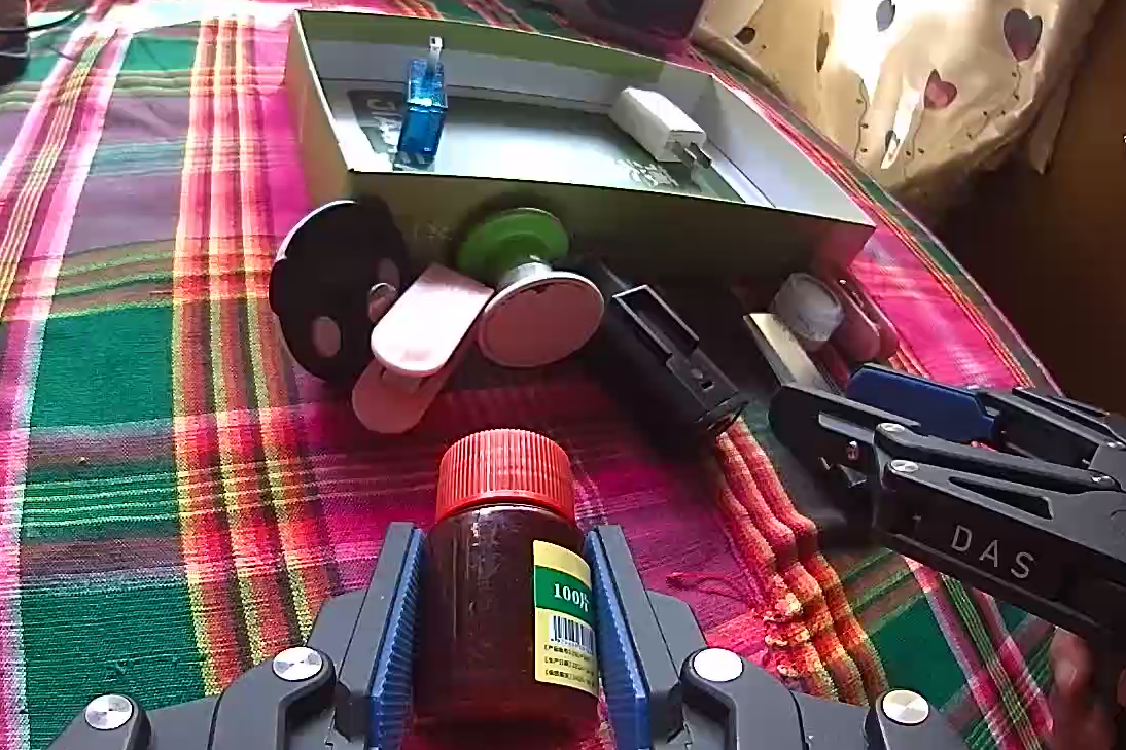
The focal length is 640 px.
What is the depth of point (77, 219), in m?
0.164
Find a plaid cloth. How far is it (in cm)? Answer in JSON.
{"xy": [6, 455], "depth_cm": 11.2}
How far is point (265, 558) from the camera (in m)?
0.119
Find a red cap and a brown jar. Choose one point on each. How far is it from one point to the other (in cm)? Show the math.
Red cap: at (492, 464), depth ~ 11.6 cm
Brown jar: at (503, 627), depth ~ 9.3 cm
Offset across the image ~ 2.3 cm
Depth offset = 11.6 - 9.3 = 2.3 cm
Total distance = sqrt(offset across the image**2 + depth offset**2) = sqrt(2.3**2 + 2.3**2) = 3.3 cm
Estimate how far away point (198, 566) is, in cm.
11.3
